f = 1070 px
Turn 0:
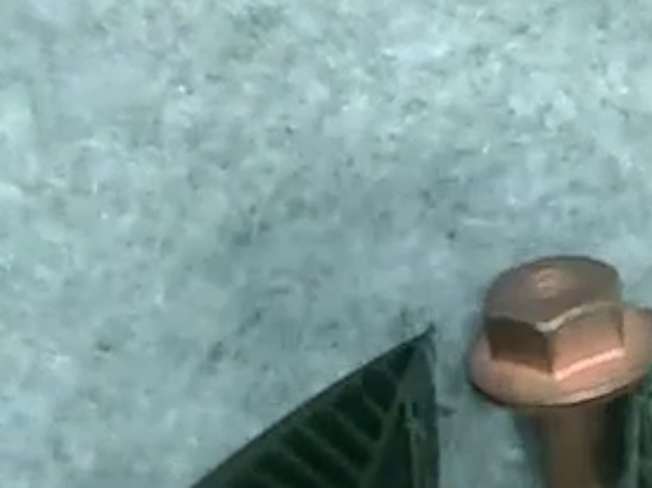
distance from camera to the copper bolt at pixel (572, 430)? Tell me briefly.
10.9 cm or so.
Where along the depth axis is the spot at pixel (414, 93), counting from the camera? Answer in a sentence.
I'd say 11.4 cm.
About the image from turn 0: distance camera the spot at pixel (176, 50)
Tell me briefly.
About 11.6 cm from the camera.
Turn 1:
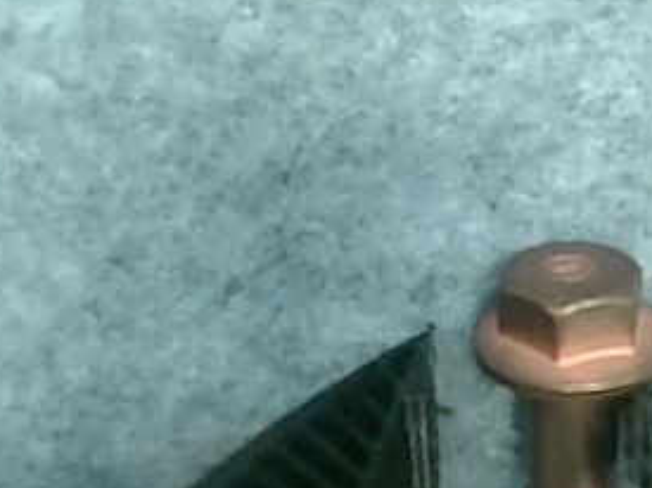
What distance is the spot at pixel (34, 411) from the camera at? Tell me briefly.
12.8 cm from the camera.
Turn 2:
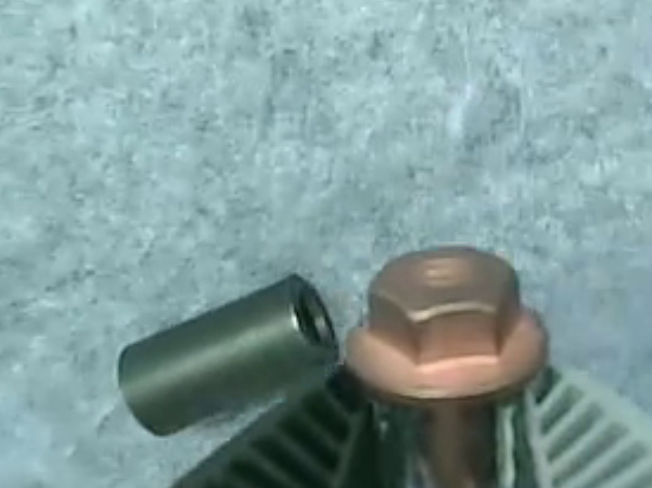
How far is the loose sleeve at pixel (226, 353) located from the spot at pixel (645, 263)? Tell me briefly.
Roughly 7.4 cm.
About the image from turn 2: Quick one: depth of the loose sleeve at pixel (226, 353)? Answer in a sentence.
It's 18.4 cm away.
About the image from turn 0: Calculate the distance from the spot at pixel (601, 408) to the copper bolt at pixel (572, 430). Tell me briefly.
Roughly 0.4 cm in a straight line.
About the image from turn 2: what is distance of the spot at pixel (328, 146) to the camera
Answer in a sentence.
The depth is 18.4 cm.
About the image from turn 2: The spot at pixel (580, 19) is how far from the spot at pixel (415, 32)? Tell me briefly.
approx 2.7 cm
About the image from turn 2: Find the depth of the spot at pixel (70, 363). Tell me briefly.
About 20.6 cm.
